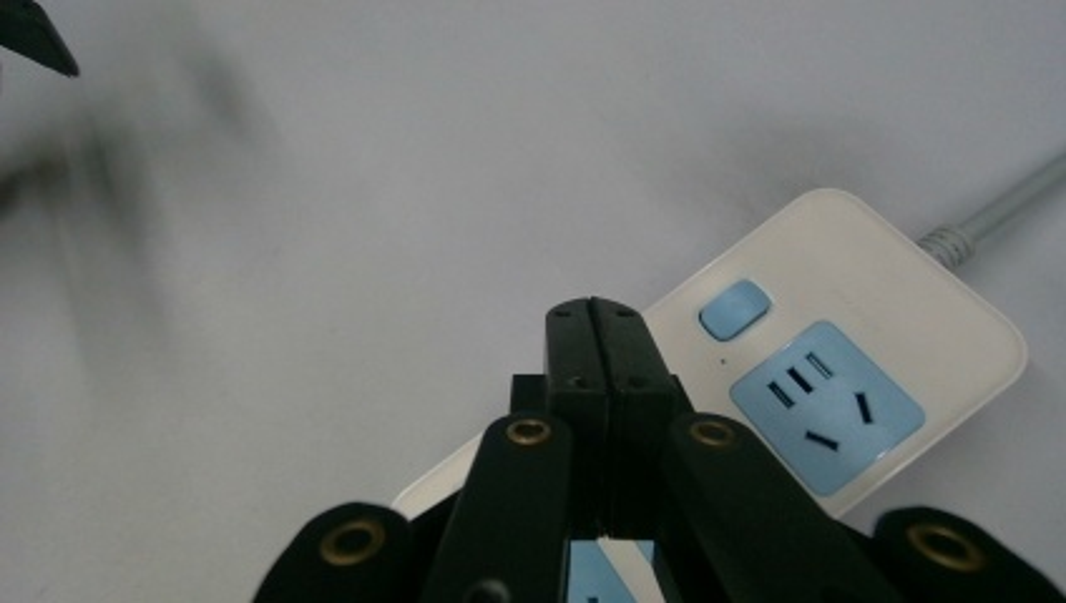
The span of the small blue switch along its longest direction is 19 millimeters.
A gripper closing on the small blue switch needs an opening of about 12 millimeters.
